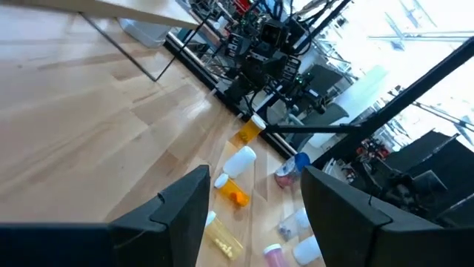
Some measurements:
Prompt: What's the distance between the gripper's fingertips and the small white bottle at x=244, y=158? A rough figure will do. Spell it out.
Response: thirty-three centimetres

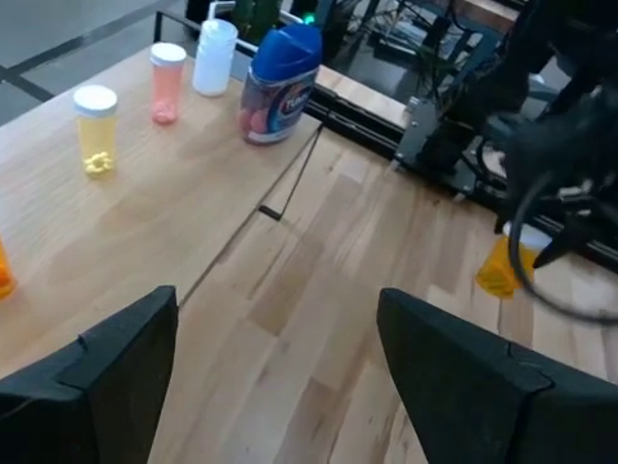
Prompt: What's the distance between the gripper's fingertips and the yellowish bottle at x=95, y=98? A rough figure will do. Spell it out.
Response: twenty-two centimetres

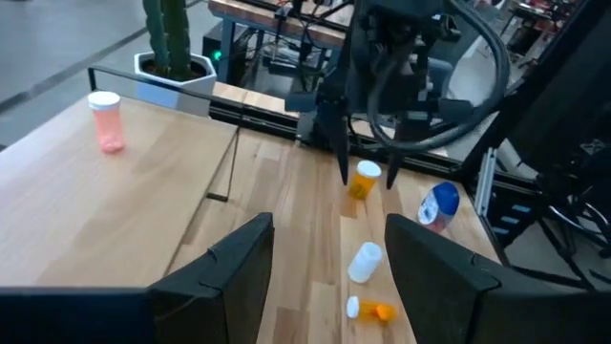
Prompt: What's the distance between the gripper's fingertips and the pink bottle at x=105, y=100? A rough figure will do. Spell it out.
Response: thirty centimetres

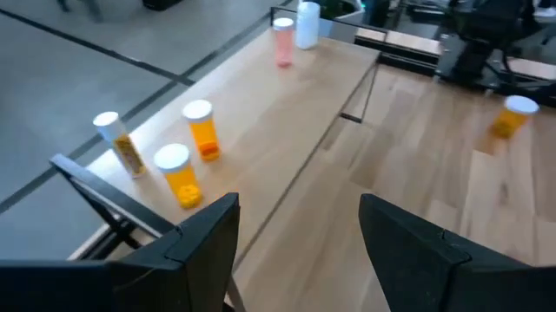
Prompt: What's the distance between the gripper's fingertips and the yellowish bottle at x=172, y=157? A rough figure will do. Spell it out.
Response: fifteen centimetres

